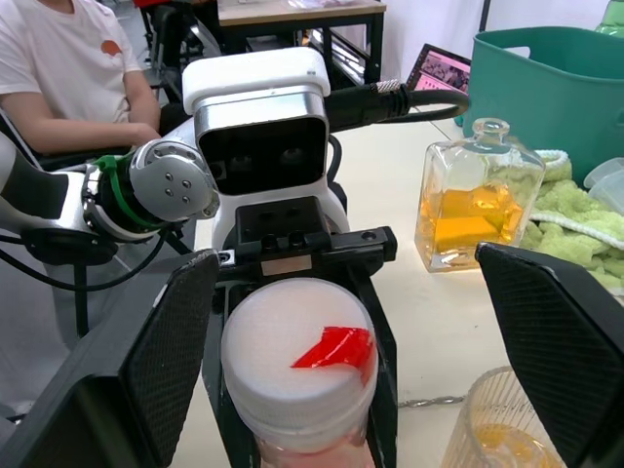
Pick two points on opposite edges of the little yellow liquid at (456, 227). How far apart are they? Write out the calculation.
True size ≈ 9.3 cm
Edges: (417, 231), (519, 223)
Size in pixels = √((519 - 417)² + (231 - 223)²) = 102 px
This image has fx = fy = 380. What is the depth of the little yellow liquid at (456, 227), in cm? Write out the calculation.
Depth = focal length · true size / size in pixels = 380 · 9.3 / 102 = 34.6 cm
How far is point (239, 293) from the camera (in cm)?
14.3
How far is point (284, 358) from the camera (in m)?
0.089
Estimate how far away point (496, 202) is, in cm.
33.8
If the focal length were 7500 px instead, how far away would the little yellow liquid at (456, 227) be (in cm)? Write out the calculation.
Depth = focal length · true size / size in pixels = 7500 · 9.3 / 102 = 683.8 cm
